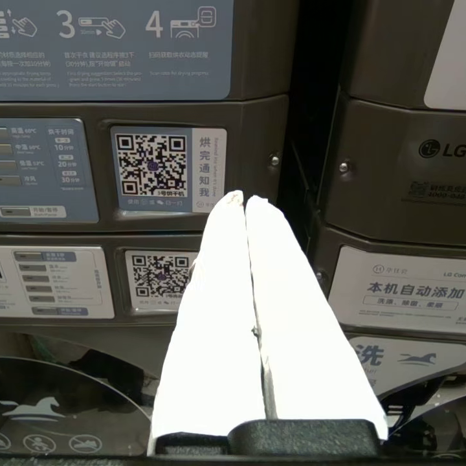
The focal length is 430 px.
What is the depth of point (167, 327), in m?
0.51
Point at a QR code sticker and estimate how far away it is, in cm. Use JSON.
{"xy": [151, 154], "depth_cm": 37.8}
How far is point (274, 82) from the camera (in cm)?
35.5
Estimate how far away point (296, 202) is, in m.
0.47
